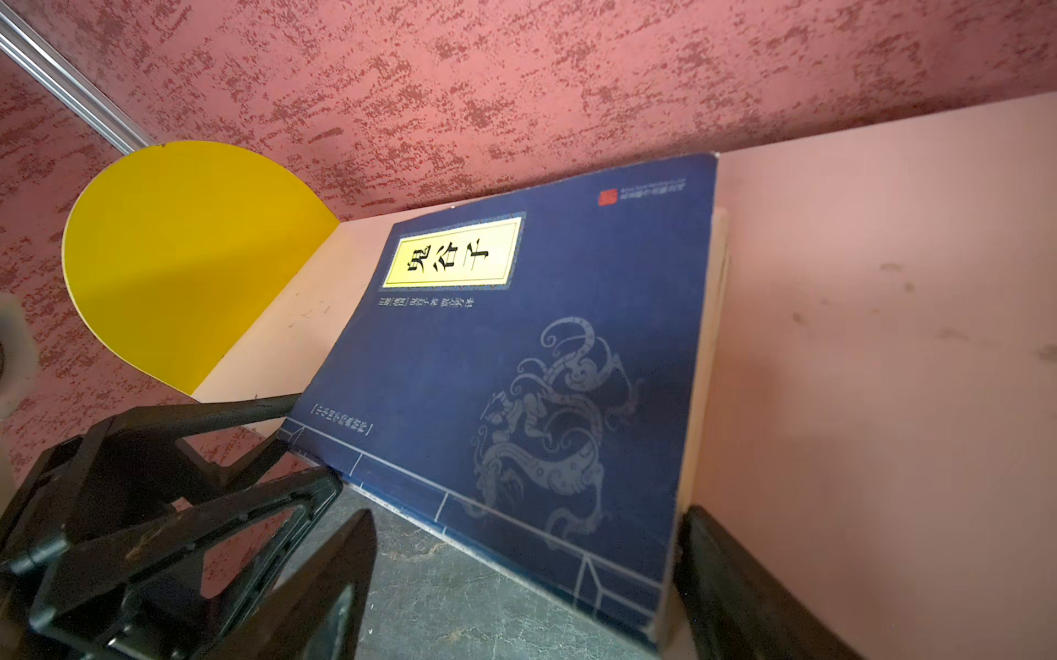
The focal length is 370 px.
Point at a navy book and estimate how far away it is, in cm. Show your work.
Location: (501, 402)
Edges: (464, 549), (675, 158)
Apparent span = sqrt((675 - 464)^2 + (549 - 158)^2) = 444 px
Physical span ≈ 14.2 cm
Depth = focal length * physical span / apparent span = 370 * 14.2 / 444 = 11.8 cm
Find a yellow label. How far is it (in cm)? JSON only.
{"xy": [468, 255], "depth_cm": 17.9}
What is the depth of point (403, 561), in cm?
58.3
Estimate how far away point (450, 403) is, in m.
0.141
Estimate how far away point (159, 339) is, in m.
0.288
